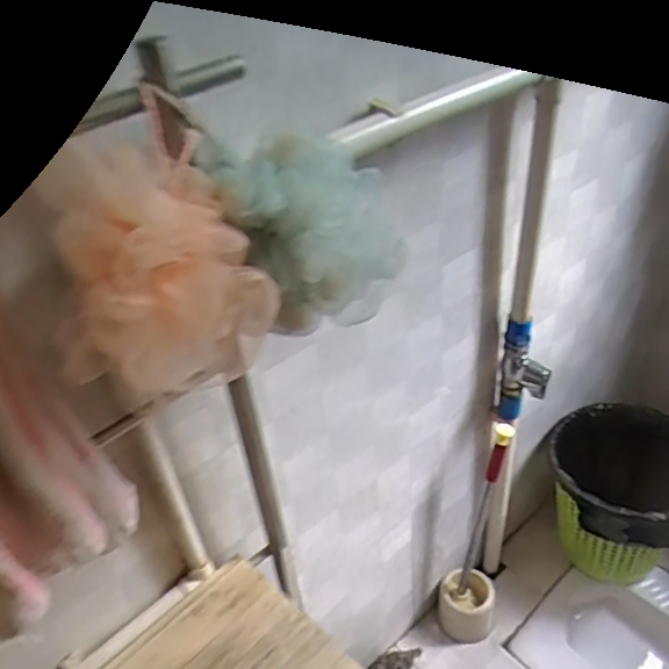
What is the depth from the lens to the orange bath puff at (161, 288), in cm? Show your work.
Edges: (141, 151), (141, 400)
Real span across the view ≈ 17.0 cm
Apparent span = 400 − 151 = 249 px
Focal length ≈ 650 px
Distance from the camera = focal length × real span / apparent span = 650 × 17.0 / 249 = 44.4 cm
